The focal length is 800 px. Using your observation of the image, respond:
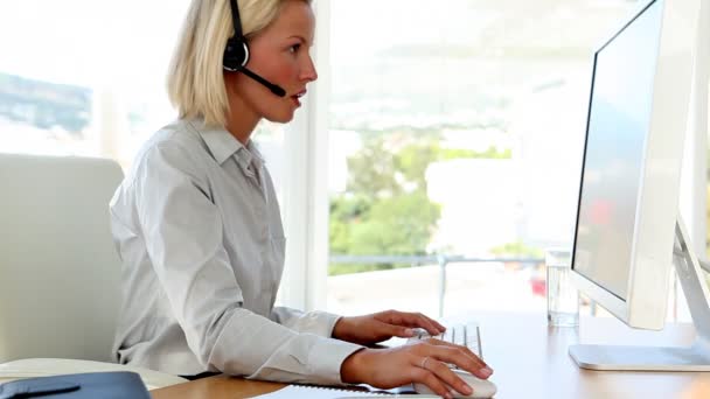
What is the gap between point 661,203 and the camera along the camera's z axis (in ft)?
2.89

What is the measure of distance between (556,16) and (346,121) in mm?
1219

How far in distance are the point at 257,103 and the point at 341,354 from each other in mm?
525

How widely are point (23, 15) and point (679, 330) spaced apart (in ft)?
5.58

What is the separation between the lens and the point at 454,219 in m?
4.33

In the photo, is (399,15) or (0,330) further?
(399,15)

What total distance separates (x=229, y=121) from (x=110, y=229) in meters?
0.28

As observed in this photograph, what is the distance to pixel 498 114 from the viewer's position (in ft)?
14.7

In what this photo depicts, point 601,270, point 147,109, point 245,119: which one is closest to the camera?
point 601,270

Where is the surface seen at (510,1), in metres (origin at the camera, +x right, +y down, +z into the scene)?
(0.78, -1.00, 4.04)

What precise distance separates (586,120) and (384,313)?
17.9 inches

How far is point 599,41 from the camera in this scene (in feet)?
4.14

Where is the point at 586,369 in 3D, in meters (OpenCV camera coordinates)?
(0.31, 0.23, 1.09)

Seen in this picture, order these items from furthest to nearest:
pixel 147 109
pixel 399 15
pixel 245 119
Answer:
pixel 399 15 > pixel 147 109 > pixel 245 119

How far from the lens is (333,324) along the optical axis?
4.30ft

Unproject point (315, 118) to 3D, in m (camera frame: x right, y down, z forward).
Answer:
(-0.13, -0.26, 2.60)

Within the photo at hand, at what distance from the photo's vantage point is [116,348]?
4.14 feet

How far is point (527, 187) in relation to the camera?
436cm

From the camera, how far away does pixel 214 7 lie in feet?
4.14

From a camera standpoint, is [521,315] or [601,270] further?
[521,315]

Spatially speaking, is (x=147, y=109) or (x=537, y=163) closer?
(x=147, y=109)

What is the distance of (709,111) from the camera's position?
3072mm

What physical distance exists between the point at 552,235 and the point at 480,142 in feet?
2.37
